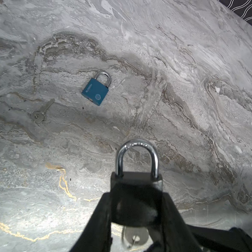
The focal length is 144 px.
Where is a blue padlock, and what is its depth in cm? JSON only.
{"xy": [95, 91], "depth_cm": 26.0}
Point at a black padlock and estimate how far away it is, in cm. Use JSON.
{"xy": [136, 188], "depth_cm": 8.4}
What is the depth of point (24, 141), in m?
0.219
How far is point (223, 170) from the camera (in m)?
0.389
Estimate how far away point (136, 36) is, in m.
0.332
